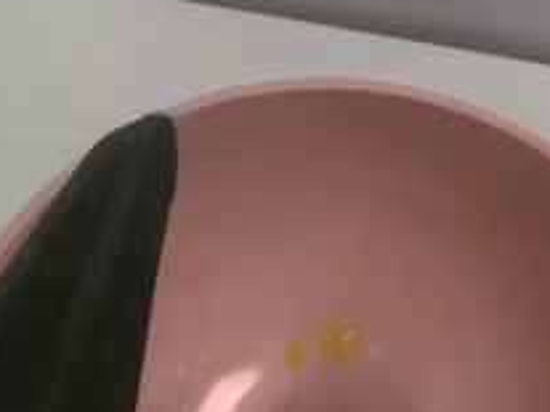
- How far off is the surface at (176, 317) from the surface at (192, 245)?
- 19 mm
- What is the depth value of the surface at (182, 277)?
- 211 mm
- Give me the depth of the surface at (304, 22).
- 286 mm
